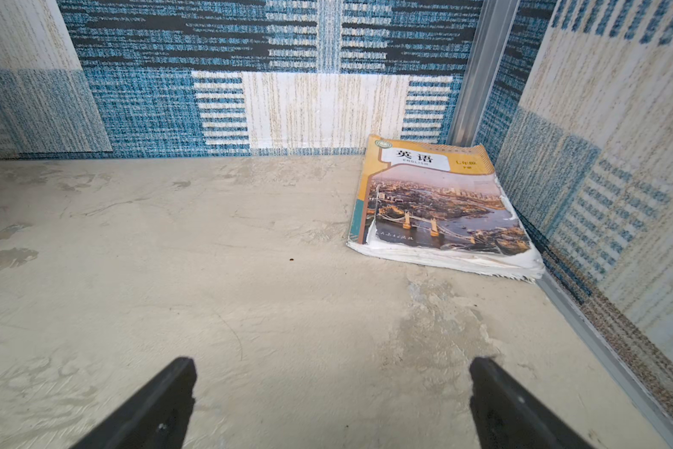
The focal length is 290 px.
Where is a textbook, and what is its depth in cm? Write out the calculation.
Pixel: (439, 206)
Edges: (358, 191), (517, 216)
Size in pixels = √((517 − 358)² + (216 − 191)²) = 161 px
Real size ≈ 18.4 cm
Distance = focal length × real size ÷ size in pixels = 290 × 18.4 ÷ 161 = 33.1 cm
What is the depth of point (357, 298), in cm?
25.4
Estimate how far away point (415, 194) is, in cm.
35.8
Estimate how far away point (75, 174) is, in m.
0.382
